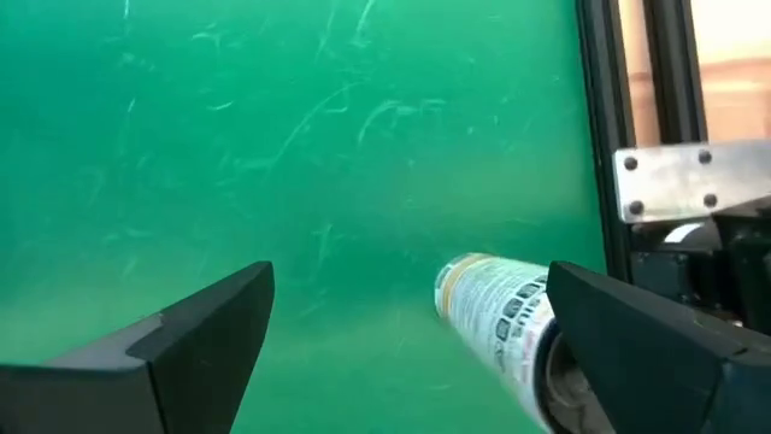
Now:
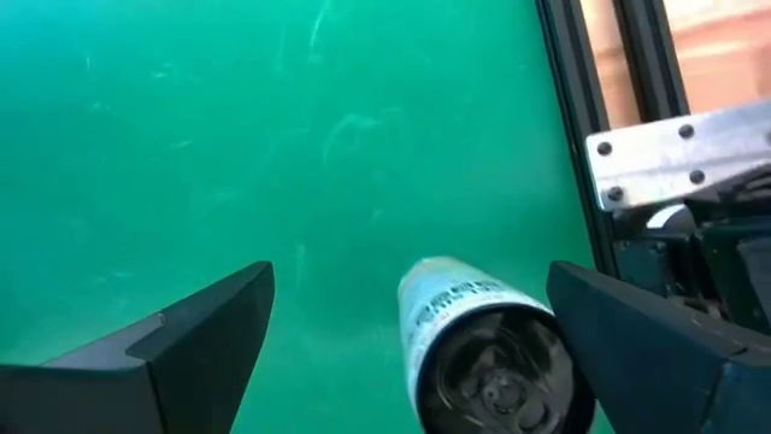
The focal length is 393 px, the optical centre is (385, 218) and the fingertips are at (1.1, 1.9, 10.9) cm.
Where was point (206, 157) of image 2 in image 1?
[239, 124]
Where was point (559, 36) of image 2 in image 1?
[599, 53]
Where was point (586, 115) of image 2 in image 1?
[615, 130]
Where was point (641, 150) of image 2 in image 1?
[663, 169]
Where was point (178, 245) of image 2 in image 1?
[201, 209]
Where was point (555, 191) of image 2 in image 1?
[577, 199]
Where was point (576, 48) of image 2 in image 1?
[613, 67]
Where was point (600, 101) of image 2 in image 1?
[630, 119]
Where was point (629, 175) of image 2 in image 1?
[650, 191]
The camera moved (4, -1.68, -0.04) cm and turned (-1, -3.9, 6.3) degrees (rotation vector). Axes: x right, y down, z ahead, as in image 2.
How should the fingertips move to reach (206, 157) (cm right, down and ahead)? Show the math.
Same point in image 1: (239, 124)
Lens distortion: small
Corrected for the turn = (239, 124) rotated by (1, 3.9, -6.3) degrees = (259, 134)
Shift in x = 259 - 206 = 53 px
Pixels from centre = 259 - 385 = -126 px
Depth = (focal length * move right - pixels from centre * move ahead) / shift = (393 * 4 - (-126) * (-0.04)) / 53 = (1572 - 5.04) / 53 = 1566.96 / 53 = 29.6 cm
Right of the camera = (x - centre x) * depth / focal length = (206 - 385) * 29.6 / 393 = -13.5 cm
Down from the camera = (y - centre y) * depth / focal length = (157 - 218) * 29.6 / 393 = -4.6 cm
Offset = (right, down, depth) - fingertips = (-13.5, -4.6, 29.6) - (1.1, 1.9, 10.9) = (-14.6, -6.5, 18.7) cm
Between the fingers? no
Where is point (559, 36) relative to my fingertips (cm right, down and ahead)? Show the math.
Same point in image 1: (599, 53)
Lens distortion: small
Corrected for the turn = (599, 53) rotated by (1, 3.9, -6.3) degrees = (616, 13)
Shift in x = 616 - 559 = 57 px
Pixels from centre = 616 - 385 = 231 px
Depth = (focal length * move right - pixels from centre * move ahead) / shift = (393 * 4 - 231 * (-0.04)) / 57 = (1572 - (-9.24)) / 57 = 1581.24 / 57 = 27.7 cm
Right of the camera ~ 12.4 cm
Down from the camera ~ -12.9 cm
Offset = (right, down, depth) - fingertips = (12.4, -12.9, 27.7) - (1.1, 1.9, 10.9) = (11.3, -14.8, 16.8) cm
Between the fingers? no
